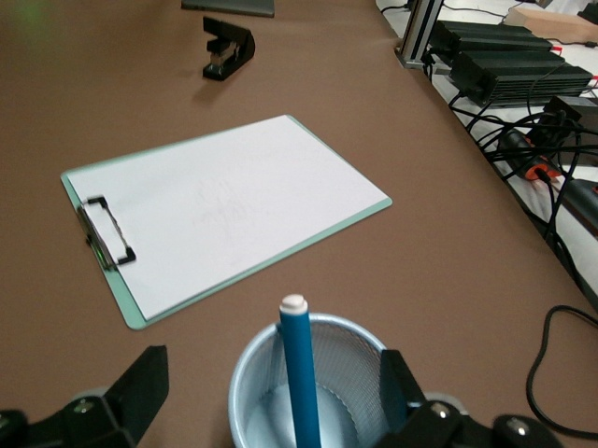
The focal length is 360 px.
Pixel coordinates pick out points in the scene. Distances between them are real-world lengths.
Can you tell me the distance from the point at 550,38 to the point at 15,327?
1.364 m

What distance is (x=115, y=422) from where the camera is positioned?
4.08 inches

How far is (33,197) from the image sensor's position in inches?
14.41

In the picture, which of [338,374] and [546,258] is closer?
[338,374]

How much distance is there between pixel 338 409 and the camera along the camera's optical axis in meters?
0.253

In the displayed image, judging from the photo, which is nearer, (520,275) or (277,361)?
(277,361)

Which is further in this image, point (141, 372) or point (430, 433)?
point (141, 372)

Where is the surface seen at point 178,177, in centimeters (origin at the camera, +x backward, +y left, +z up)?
(-41.3, 14.0, 5.5)

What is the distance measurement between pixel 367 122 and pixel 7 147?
0.471m

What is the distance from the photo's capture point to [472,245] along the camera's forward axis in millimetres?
402

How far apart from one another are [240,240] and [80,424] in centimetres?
26.5

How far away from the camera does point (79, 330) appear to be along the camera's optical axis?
278 millimetres

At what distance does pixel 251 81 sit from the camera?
60.6 centimetres

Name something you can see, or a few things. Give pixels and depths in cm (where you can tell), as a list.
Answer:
- blue marker (300, 382): 18.8 cm
- light-blue mesh cup (252, 374)

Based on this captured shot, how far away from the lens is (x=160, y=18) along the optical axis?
0.754 meters

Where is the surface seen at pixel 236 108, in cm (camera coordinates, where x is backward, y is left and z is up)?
(-53.9, 9.6, 17.5)

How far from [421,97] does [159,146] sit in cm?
46.2

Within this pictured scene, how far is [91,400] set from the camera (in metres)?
0.109
